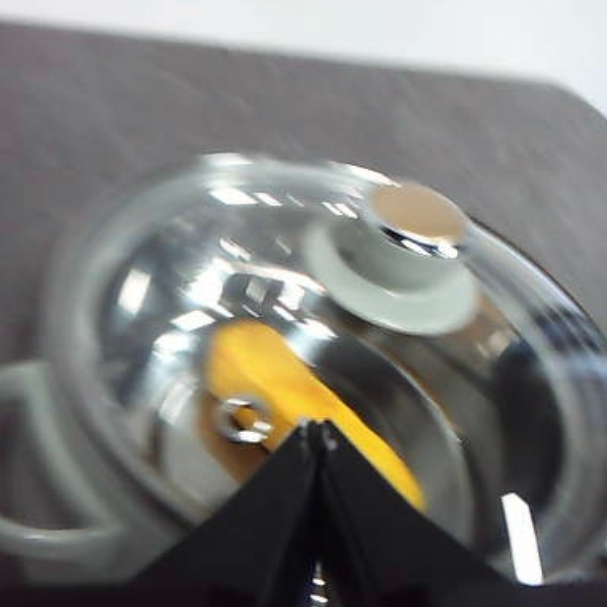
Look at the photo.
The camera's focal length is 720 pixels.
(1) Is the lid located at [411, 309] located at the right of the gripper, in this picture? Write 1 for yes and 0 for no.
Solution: 1
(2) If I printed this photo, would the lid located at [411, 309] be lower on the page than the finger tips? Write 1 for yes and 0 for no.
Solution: 0
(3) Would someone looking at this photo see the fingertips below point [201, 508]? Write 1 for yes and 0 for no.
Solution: 0
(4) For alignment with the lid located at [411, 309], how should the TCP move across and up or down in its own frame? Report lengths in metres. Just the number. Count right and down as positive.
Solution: (0.034, 0.022)
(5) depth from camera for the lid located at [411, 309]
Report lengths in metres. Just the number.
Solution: 0.256
